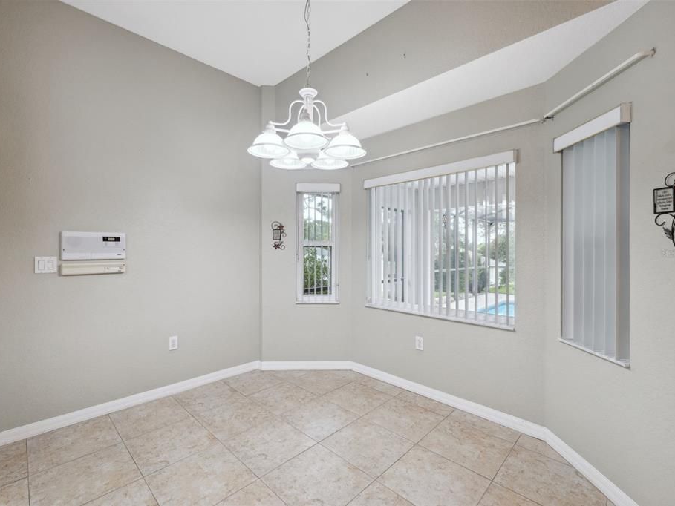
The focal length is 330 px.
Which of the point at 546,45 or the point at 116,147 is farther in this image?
the point at 116,147

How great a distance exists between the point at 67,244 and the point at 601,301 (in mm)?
3638

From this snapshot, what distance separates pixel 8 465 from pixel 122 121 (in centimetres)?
254

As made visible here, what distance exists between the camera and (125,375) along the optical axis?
271cm

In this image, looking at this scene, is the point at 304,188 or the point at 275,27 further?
the point at 304,188

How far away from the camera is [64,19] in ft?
7.82

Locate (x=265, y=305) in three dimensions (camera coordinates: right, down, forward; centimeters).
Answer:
(-81, 58, 362)

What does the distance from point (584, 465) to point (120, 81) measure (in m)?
4.33

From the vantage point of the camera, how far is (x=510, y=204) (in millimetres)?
2615

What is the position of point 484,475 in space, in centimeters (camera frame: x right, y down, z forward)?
(87, 133, 200)

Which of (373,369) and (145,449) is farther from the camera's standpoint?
(373,369)

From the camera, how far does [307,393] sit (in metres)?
3.05

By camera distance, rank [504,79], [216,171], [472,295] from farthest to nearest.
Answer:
1. [216,171]
2. [472,295]
3. [504,79]

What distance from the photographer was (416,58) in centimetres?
246

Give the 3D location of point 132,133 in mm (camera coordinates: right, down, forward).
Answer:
(-1765, -1024, 2745)

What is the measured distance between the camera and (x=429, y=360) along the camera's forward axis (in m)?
3.05

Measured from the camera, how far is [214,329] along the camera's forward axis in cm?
332

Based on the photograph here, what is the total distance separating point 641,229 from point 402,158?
6.37 feet

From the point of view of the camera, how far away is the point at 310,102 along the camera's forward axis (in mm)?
1819

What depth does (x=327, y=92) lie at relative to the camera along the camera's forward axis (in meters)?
3.14

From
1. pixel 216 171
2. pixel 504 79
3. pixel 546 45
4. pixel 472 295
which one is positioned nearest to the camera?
pixel 546 45

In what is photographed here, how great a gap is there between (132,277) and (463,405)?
3021mm

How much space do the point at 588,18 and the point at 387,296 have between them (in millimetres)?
2498
